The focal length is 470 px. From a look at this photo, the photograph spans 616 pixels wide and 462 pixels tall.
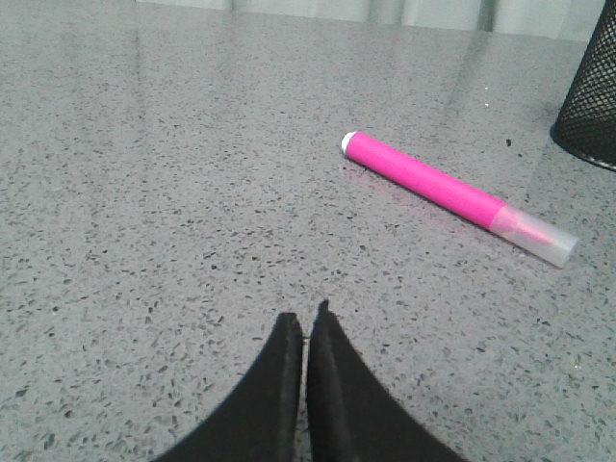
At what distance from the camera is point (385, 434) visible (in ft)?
0.22

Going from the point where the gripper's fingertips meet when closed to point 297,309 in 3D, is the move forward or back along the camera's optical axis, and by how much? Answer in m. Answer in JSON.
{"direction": "forward", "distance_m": 0.065}

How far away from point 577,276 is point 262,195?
0.15 m

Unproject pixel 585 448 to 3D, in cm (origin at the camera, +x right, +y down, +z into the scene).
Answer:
(8.5, 7.2, 14.6)

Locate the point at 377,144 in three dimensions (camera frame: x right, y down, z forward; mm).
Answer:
(39, -38, 270)

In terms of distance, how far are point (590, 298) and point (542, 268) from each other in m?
0.02

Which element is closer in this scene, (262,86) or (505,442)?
(505,442)

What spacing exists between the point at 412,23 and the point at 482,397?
495 millimetres

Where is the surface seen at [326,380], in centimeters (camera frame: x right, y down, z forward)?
(0.3, 2.9, 8.3)

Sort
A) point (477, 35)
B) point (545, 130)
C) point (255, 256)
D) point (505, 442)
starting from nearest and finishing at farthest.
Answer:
1. point (505, 442)
2. point (255, 256)
3. point (545, 130)
4. point (477, 35)

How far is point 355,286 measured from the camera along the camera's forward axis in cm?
19.4

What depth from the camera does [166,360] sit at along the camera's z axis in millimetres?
157

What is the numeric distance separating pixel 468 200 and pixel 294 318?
6.06 inches

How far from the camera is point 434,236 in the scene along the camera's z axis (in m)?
0.23

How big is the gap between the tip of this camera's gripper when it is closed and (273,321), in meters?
0.06

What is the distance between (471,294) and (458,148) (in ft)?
0.45

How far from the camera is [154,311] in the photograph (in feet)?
0.57

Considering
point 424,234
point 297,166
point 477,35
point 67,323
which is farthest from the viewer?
point 477,35

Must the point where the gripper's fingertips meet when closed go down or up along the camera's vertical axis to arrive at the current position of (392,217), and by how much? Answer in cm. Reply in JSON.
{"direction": "up", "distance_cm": 3.0}

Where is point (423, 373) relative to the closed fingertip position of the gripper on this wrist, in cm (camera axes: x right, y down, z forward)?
(3.9, 2.2, 4.6)

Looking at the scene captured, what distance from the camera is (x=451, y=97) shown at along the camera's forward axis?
0.38 meters

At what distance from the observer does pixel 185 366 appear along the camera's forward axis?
0.16 m

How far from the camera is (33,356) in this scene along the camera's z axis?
0.15 m

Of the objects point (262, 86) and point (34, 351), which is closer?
point (34, 351)

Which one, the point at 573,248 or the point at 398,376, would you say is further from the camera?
the point at 573,248

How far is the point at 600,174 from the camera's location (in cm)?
29.5

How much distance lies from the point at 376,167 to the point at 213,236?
0.10m
